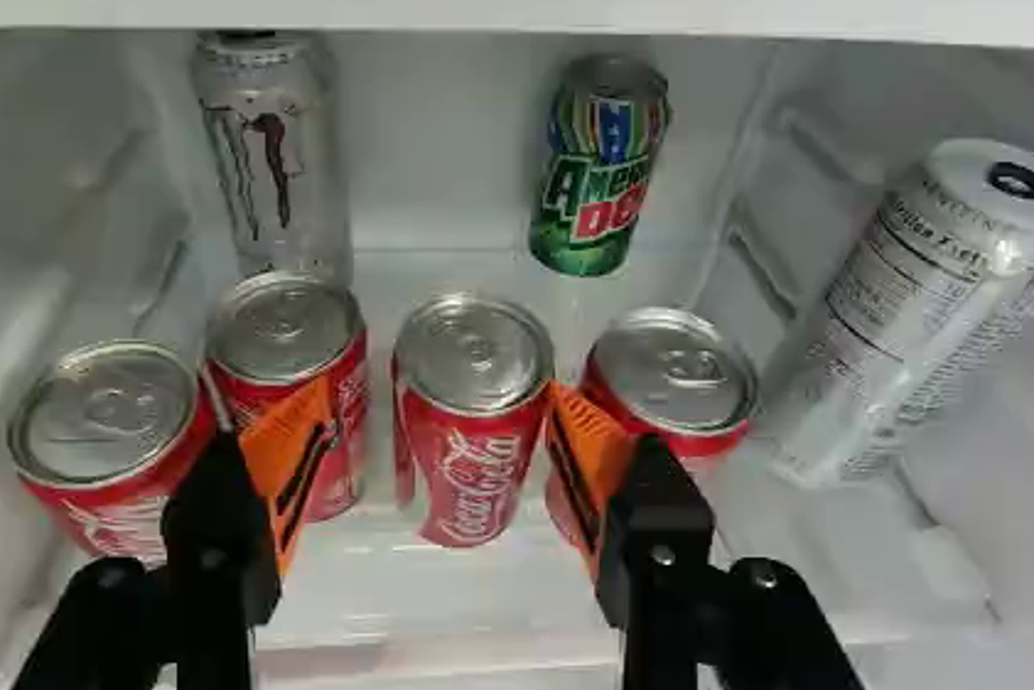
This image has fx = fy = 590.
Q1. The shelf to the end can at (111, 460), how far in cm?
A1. Best guess: 14.0 centimeters.

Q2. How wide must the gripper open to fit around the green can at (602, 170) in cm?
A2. Approximately 6.0 centimeters.

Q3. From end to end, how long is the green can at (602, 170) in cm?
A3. I'd say 12.5 centimeters.

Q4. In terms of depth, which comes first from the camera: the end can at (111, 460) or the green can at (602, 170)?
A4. The nearer one is the end can.

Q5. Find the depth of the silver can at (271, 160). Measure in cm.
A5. 27.3 centimeters or so.

